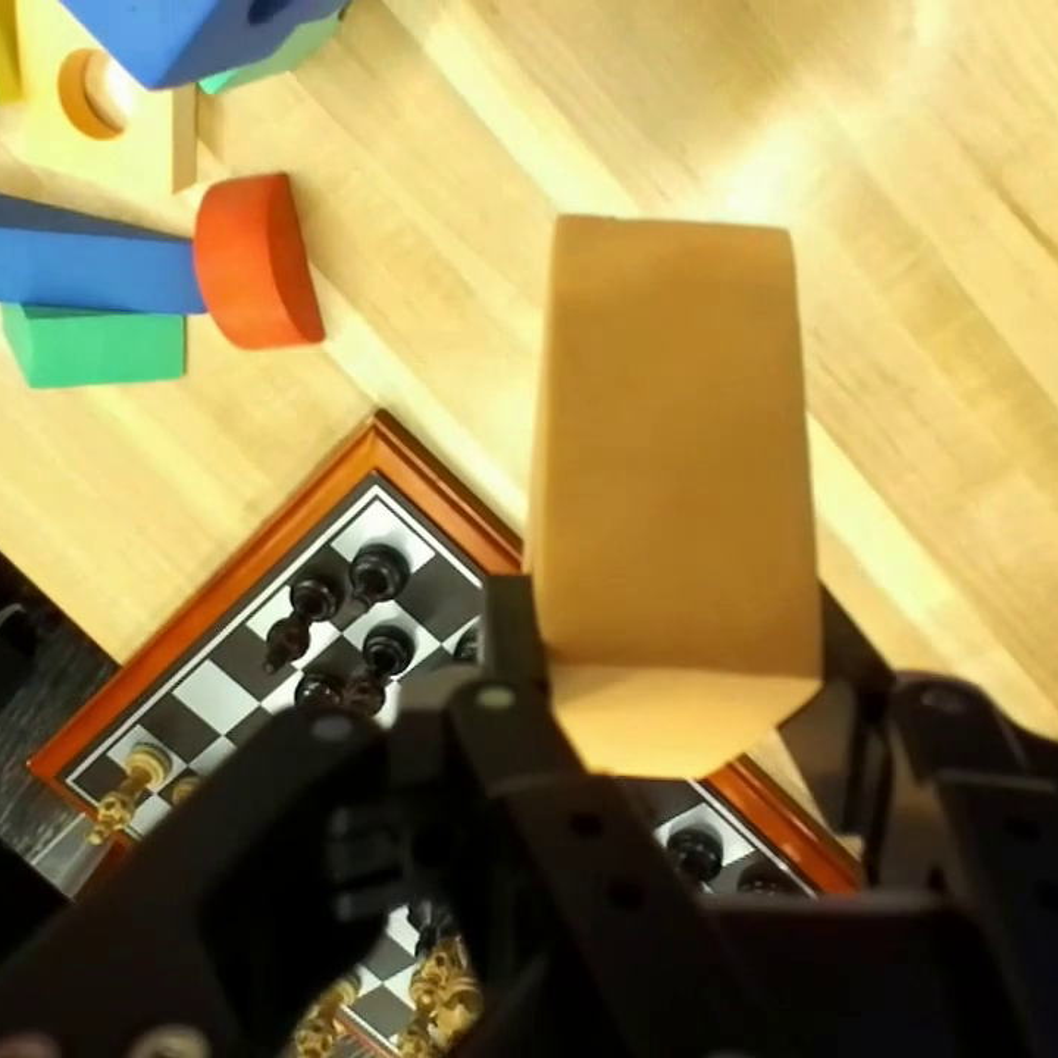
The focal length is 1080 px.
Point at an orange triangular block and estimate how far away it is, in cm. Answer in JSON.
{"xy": [673, 443], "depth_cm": 15.7}
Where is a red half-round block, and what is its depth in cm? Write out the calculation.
Pixel: (254, 262)
Endpoints: (232, 179), (270, 348)
Size in the image = √((270 − 232)² + (348 − 179)²) = 173 px
Physical size ≈ 7.6 cm
Distance = focal length × physical size / size in the image = 1080 × 7.6 / 173 = 47.4 cm
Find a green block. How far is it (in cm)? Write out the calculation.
Pixel: (100, 347)
Endpoints: (10, 345), (186, 356)
Size in the image = √((186 − 10)² + (356 − 345)²) = 176 px
Physical size ≈ 8.1 cm
Distance = focal length × physical size / size in the image = 1080 × 8.1 / 176 = 49.7 cm
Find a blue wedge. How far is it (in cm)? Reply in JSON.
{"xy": [34, 256], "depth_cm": 49.3}
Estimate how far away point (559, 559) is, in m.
0.151
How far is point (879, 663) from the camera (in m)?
0.138
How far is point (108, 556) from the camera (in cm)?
62.8
